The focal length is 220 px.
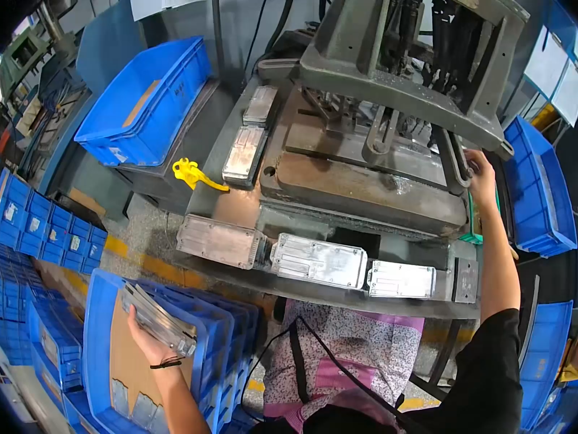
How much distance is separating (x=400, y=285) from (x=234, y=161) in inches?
18.02

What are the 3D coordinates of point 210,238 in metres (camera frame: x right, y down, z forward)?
(-0.140, 0.038, 0.376)

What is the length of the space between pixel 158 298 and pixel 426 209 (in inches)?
21.98

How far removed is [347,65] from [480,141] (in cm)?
23.3

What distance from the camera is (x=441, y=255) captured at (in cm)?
45.5

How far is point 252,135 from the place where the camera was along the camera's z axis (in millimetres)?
536

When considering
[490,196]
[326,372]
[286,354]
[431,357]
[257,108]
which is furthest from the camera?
[431,357]

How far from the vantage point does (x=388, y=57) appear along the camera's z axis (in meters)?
0.323

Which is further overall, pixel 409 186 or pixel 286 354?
pixel 286 354

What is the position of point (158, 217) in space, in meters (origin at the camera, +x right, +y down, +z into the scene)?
(-0.859, 0.003, 1.279)

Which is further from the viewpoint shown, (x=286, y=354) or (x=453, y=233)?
(x=286, y=354)

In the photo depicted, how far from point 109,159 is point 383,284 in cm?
96.6

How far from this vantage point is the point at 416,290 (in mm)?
377

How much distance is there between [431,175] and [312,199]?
263mm

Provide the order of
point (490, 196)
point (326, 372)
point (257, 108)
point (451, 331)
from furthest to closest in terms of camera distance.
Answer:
point (451, 331), point (257, 108), point (326, 372), point (490, 196)

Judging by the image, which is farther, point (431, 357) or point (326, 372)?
point (431, 357)

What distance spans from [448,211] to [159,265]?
1394 mm

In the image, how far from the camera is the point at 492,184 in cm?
30.2

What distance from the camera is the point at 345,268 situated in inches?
13.80

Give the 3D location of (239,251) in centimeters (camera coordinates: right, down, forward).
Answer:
(-8.4, 5.8, 36.6)

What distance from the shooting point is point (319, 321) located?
533 millimetres

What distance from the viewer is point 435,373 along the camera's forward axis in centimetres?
68.7

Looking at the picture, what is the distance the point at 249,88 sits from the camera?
584mm
